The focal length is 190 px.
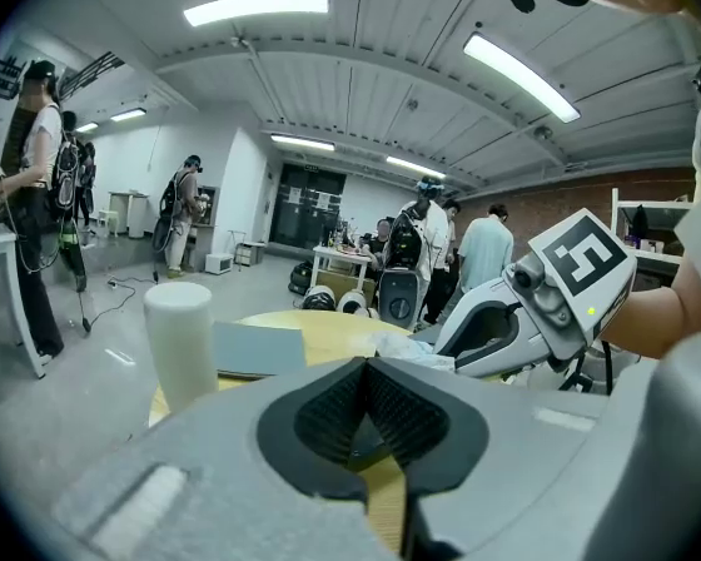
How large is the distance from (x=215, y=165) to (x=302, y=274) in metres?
2.366

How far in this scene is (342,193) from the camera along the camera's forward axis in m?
4.302

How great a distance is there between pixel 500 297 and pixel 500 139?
342.2 centimetres

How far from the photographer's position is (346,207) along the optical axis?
4.348m

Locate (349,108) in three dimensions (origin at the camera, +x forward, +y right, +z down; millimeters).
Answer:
(2300, -45, -2693)

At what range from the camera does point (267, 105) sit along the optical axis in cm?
238.1

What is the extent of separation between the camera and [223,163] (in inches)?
96.38

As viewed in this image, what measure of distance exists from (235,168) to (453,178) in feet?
14.309

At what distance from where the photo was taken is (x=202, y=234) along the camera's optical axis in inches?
96.72

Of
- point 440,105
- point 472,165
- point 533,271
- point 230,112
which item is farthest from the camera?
point 472,165

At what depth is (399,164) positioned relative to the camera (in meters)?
3.891

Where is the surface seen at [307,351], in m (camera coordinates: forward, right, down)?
(0.375, -0.089, 0.146)

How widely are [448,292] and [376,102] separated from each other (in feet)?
9.741

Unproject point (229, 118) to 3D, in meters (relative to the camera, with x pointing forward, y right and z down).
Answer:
(2.255, -2.098, -2.686)

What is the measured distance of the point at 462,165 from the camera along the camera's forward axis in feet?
10.350

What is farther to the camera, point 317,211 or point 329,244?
point 317,211

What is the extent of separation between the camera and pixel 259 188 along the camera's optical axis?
3811 millimetres

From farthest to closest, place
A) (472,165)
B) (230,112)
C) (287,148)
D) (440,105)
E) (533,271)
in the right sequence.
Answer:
1. (287,148)
2. (472,165)
3. (230,112)
4. (440,105)
5. (533,271)

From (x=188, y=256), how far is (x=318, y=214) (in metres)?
2.910

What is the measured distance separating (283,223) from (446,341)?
487.1cm

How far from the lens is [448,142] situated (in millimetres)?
2541

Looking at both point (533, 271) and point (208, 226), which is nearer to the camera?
point (533, 271)

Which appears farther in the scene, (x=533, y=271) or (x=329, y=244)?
(x=329, y=244)
